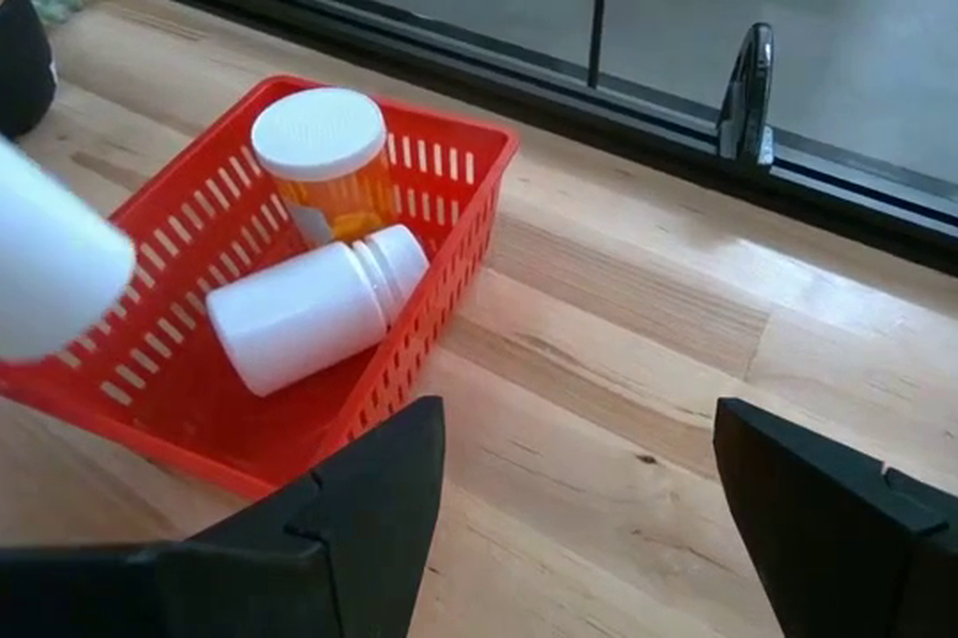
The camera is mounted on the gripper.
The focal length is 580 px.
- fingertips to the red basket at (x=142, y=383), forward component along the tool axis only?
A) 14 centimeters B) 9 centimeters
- B) 9 centimeters
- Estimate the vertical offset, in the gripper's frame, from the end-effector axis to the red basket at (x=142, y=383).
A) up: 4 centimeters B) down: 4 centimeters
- B) down: 4 centimeters
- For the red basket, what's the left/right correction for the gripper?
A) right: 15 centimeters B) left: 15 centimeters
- B) left: 15 centimeters
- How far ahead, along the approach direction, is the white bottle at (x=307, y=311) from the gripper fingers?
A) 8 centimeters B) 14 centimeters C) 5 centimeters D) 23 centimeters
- A) 8 centimeters
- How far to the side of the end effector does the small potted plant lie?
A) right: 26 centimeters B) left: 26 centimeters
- B) left: 26 centimeters
